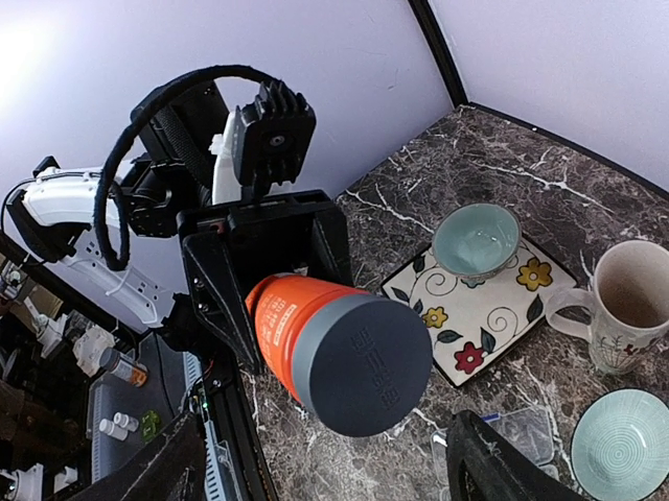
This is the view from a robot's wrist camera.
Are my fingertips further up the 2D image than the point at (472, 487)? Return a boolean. true
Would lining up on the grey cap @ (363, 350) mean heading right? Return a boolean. true
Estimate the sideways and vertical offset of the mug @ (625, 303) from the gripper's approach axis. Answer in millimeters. 306 mm right, then 78 mm down
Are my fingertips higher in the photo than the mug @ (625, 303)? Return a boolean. false
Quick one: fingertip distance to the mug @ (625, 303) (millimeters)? roughly 355 mm
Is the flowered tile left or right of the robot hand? right
